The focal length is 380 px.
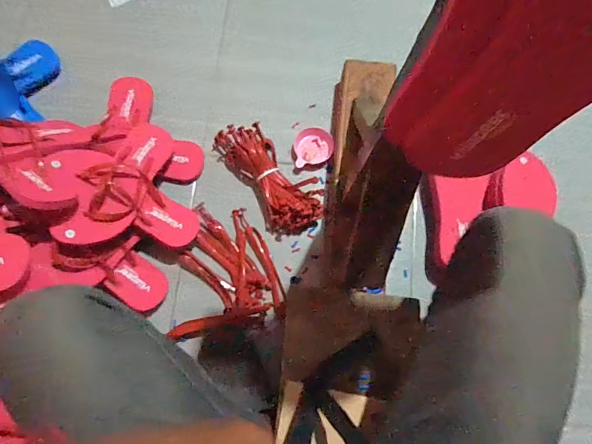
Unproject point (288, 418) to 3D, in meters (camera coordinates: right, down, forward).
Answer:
(-0.011, 0.255, 0.487)

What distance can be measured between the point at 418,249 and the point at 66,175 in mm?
575

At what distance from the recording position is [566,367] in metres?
0.358

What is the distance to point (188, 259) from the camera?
0.637m

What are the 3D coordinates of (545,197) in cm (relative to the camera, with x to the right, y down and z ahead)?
(41.6, -4.1, 63.5)

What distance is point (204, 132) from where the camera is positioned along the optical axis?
0.701 metres

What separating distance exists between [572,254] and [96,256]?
60.9 cm

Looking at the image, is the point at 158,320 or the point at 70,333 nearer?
the point at 70,333

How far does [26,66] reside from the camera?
0.694 meters

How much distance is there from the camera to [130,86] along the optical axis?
68.7 centimetres

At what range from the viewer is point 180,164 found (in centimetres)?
66.9

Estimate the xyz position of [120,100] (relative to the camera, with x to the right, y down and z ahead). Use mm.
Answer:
(-313, -215, 675)

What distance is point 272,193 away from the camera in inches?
25.25

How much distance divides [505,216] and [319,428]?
352 millimetres

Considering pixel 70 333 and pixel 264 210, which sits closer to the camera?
pixel 70 333

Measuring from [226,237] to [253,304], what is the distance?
125mm

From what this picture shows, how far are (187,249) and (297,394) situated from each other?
29.5cm

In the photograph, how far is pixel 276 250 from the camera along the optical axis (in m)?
0.660

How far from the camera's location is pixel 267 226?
0.669m

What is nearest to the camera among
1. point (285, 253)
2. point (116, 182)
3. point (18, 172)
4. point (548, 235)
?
point (548, 235)

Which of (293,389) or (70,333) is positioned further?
(293,389)

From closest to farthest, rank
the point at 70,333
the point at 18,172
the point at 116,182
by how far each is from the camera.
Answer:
the point at 70,333 < the point at 18,172 < the point at 116,182
